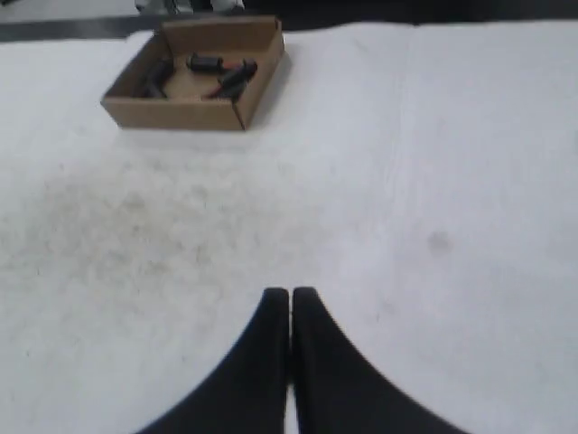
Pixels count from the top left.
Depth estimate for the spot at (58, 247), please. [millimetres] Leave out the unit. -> 381
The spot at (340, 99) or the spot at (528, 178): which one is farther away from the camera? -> spot at (340, 99)
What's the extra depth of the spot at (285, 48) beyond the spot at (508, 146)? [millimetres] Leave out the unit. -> 160
